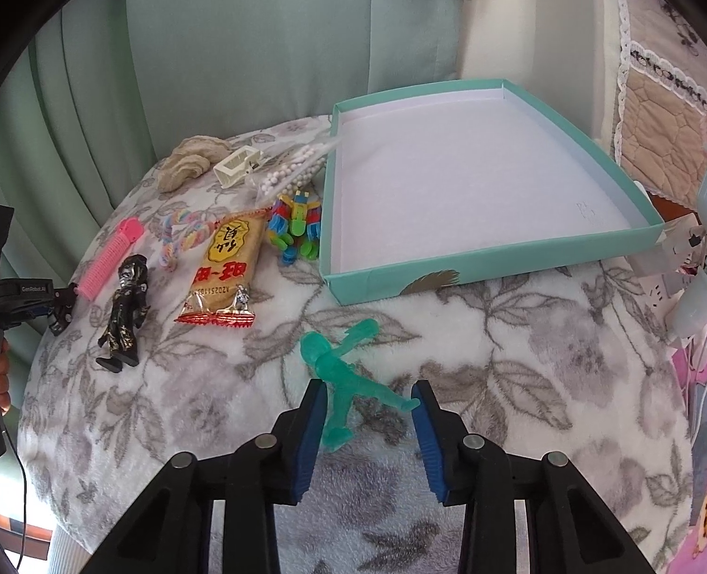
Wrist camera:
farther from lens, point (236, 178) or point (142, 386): Point (236, 178)
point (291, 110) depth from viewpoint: 37.6 cm
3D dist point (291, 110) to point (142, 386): 40.9 cm
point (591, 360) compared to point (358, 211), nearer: Point (591, 360)
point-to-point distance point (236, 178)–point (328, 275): 20.7 cm
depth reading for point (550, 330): 13.5 cm
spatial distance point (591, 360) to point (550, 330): 3.2 cm
